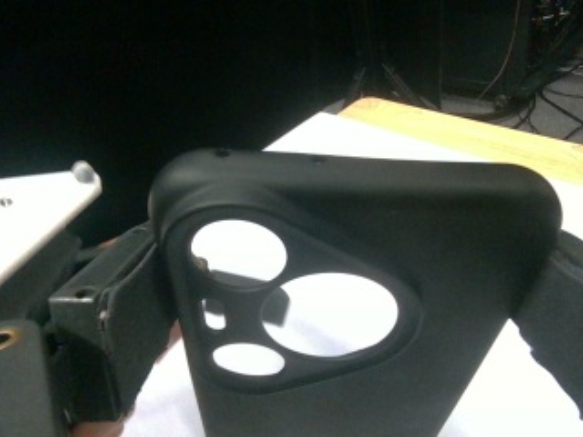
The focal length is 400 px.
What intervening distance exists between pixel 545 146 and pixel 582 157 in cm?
3.9

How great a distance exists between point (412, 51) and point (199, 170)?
4.947 ft

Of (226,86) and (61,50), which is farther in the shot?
(226,86)

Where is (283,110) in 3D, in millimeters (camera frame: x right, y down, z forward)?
(-28, -385, 1405)

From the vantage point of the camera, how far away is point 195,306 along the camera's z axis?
85mm

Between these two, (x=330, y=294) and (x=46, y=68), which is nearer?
(x=330, y=294)

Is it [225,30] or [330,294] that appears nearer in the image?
[330,294]

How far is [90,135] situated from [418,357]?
97.0cm

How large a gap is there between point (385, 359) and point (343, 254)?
1.29 inches

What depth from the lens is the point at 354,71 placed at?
61.60 inches

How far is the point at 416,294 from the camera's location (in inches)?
3.15

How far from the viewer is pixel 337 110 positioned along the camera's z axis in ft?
5.291

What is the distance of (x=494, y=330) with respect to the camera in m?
0.087

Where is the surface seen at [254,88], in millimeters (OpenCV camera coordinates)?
(-119, -417, 1269)

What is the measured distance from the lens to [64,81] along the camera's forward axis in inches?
32.51

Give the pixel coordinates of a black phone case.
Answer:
[359, 274]

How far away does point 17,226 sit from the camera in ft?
0.411

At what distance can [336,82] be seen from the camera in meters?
1.568
